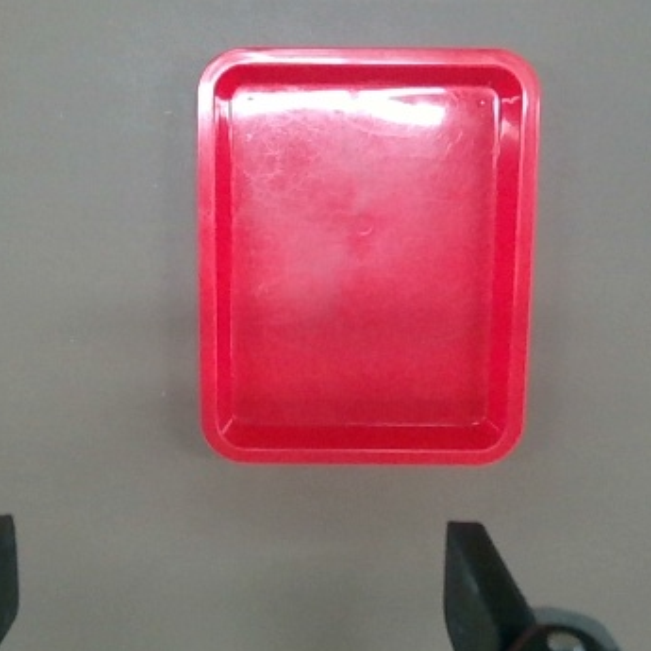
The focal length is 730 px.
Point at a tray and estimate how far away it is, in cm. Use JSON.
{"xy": [367, 178], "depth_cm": 59.9}
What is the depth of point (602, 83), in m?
0.586
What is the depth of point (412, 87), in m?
0.588
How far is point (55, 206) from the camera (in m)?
0.607
